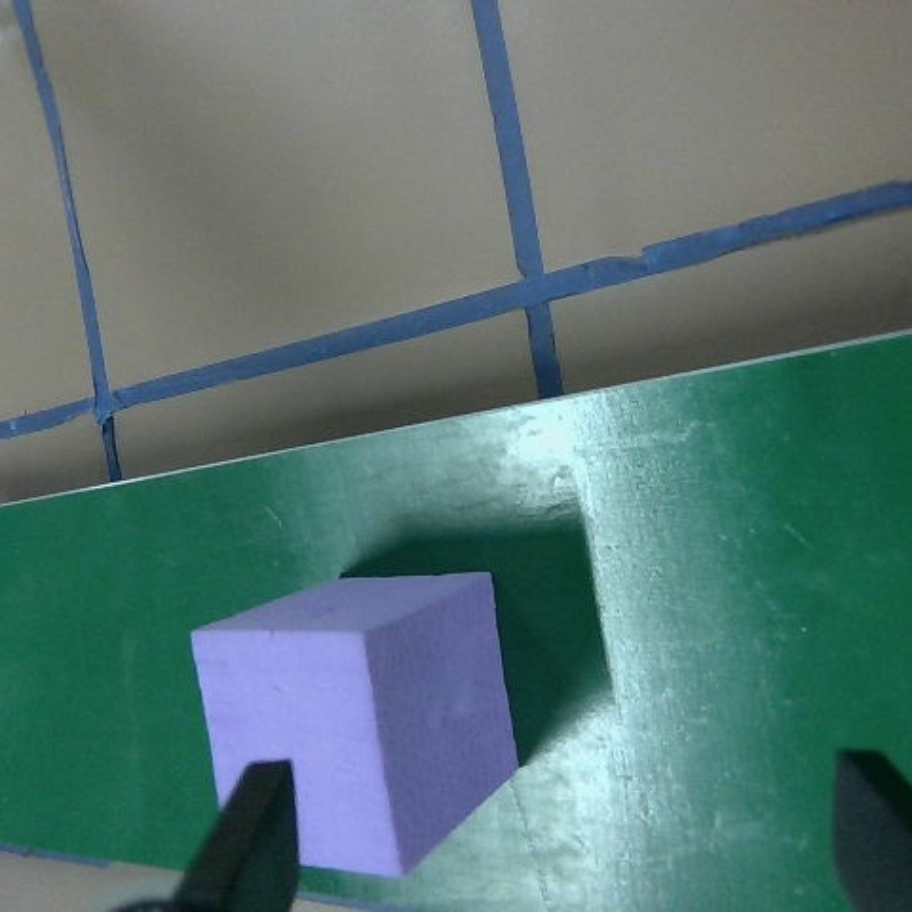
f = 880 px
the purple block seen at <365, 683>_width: 8.2 centimeters
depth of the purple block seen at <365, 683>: 20.8 centimeters
